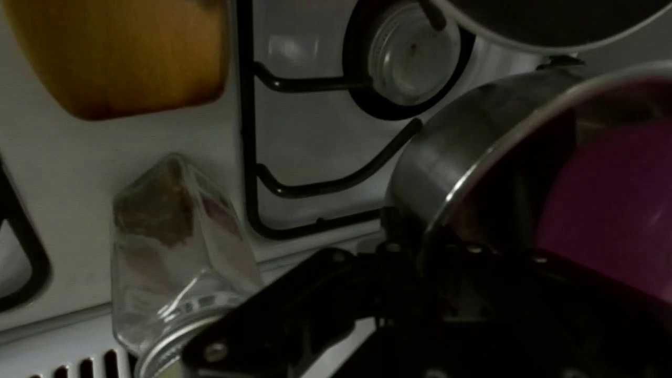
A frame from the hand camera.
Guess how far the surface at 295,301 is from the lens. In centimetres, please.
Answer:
About 9.9 centimetres from the camera.
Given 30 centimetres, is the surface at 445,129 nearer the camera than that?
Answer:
yep
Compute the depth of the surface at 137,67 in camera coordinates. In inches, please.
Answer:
5.8 inches from the camera.
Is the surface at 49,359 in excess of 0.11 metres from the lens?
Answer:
yep
